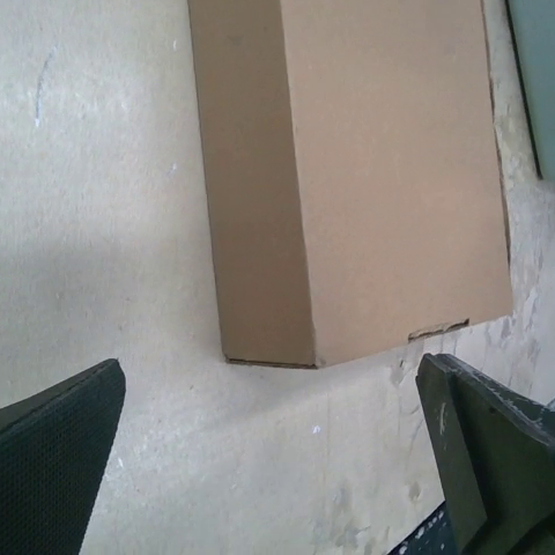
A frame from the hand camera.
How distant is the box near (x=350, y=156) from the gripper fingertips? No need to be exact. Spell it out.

Ten centimetres.

